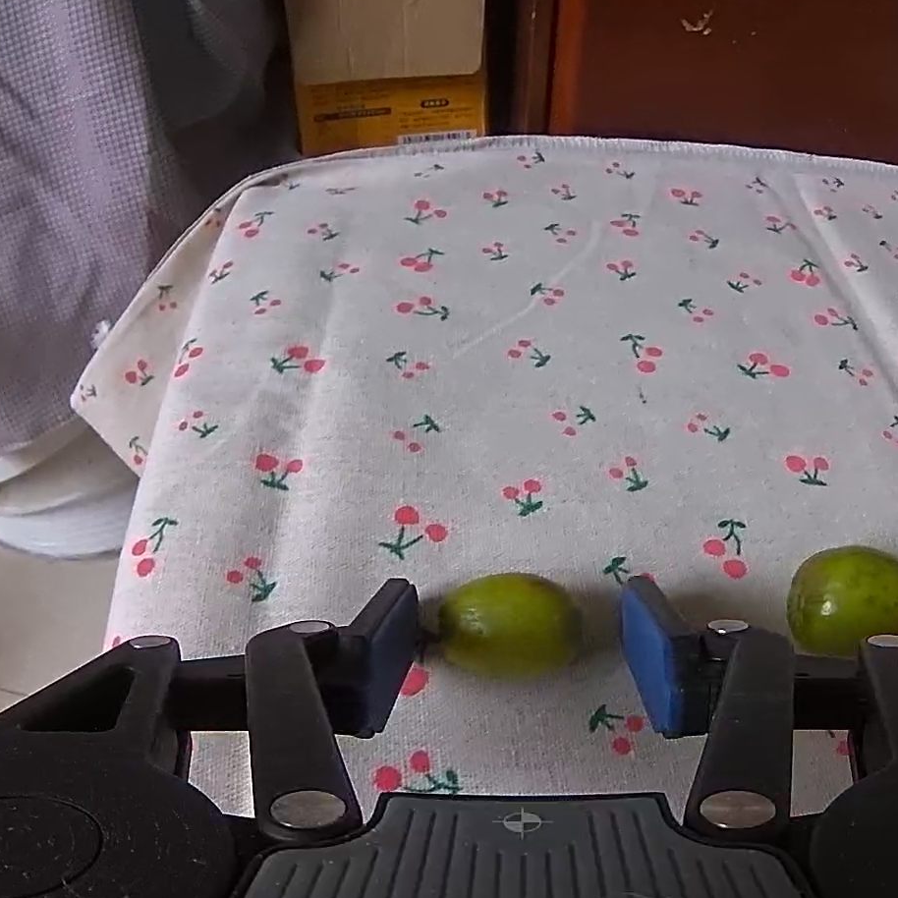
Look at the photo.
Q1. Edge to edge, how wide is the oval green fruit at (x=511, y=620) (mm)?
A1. 32 mm

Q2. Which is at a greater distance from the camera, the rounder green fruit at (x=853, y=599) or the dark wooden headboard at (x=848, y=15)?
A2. the dark wooden headboard

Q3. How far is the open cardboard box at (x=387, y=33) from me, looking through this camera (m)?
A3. 0.406 m

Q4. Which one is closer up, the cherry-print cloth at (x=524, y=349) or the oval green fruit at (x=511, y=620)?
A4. the oval green fruit

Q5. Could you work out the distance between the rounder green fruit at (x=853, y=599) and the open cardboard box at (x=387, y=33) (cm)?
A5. 41.1 cm

